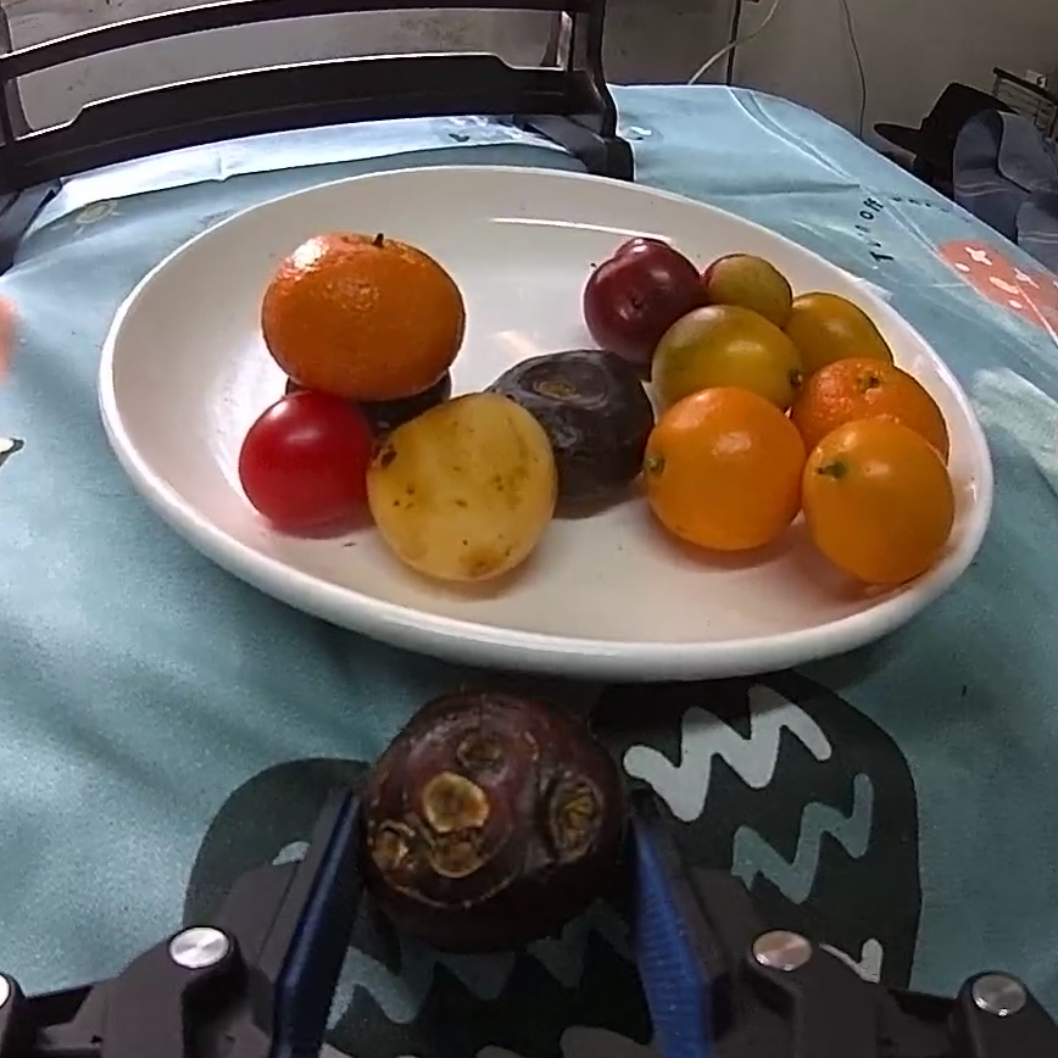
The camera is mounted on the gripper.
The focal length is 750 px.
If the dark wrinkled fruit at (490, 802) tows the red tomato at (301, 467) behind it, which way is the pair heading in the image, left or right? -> right
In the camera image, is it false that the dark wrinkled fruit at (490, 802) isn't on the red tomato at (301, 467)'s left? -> no
